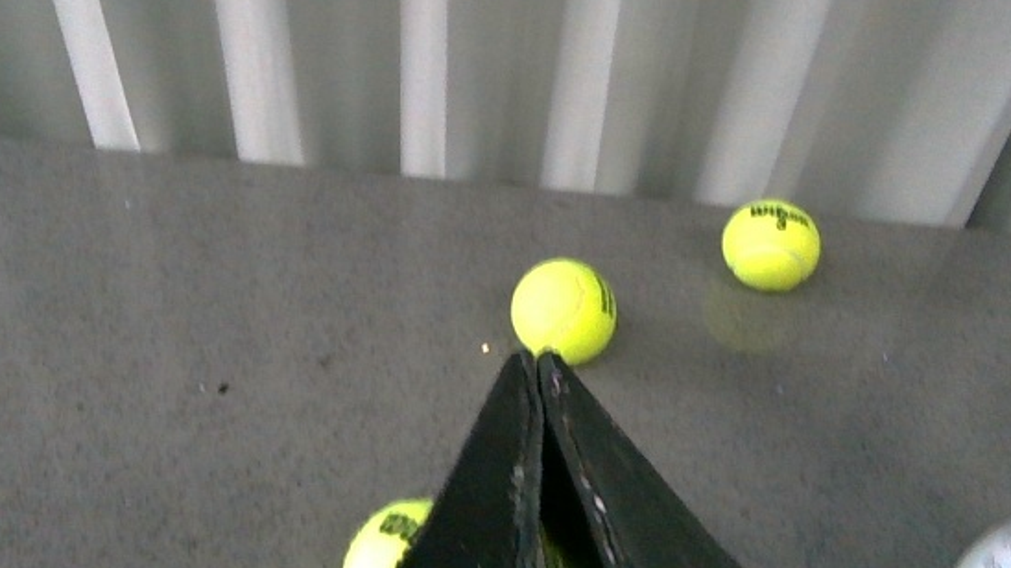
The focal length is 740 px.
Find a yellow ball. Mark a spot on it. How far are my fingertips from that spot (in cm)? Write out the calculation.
Where the fingertips would meet: at (519, 381), depth ≈ 10.2 cm
Yellow ball: at (770, 238), depth ≈ 54.0 cm
Forward = object depth - fingertip depth = 54.0 - 10.2 = 43.8 cm
Right of the fingertips ≈ 22.3 cm
Down from the fingertips ≈ -1.2 cm
Total distance = √(forward² + right² + down²) = √(43.8² + 22.3² + (-1.2)²) = 49.2 cm
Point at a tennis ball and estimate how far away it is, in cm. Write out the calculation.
Position in the image: (563, 307)
Opposite edges: (513, 294), (616, 325)
Size in the image = √((616 - 513)² + (325 - 294)²) = 108 px
Physical size ≈ 6.8 cm
Distance = focal length · physical size / size in the image = 740 · 6.8 / 108 = 46.6 cm
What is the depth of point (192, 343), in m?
0.484
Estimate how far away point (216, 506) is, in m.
0.384
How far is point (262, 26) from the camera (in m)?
0.617
